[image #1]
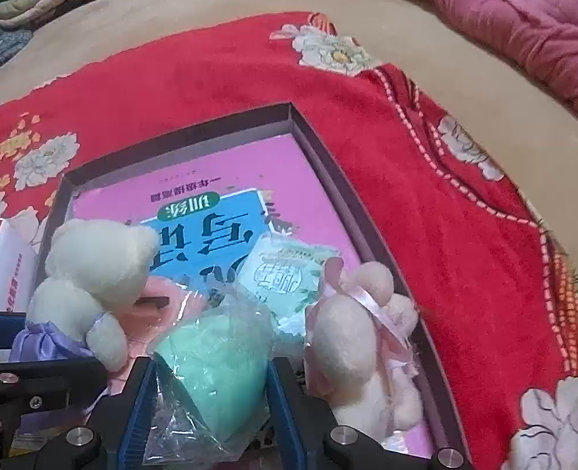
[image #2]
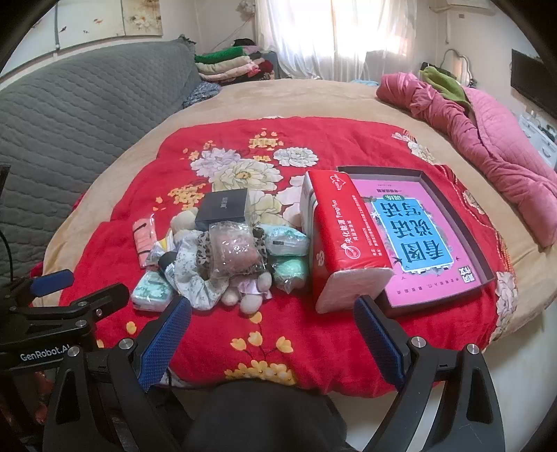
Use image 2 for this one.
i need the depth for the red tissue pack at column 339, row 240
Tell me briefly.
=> 0.213 meters, roughly.
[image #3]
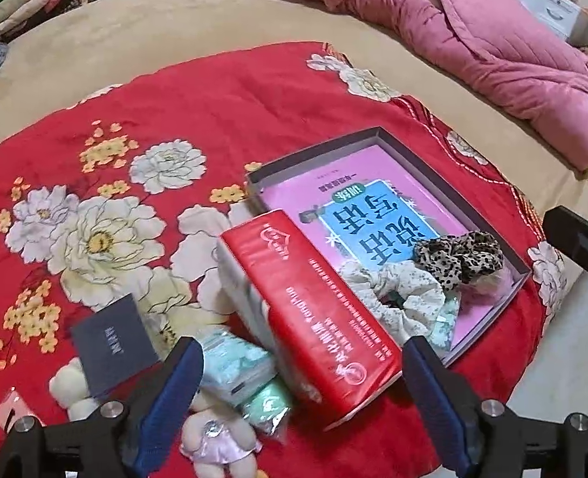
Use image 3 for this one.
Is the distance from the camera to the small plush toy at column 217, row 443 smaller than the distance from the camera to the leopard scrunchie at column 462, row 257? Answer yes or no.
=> yes
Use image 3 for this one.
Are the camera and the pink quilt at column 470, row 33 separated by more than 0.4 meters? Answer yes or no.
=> yes
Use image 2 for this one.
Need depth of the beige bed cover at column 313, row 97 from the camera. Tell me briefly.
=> I'd say 0.957 meters.
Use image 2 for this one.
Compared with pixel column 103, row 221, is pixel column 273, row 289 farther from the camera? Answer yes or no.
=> no
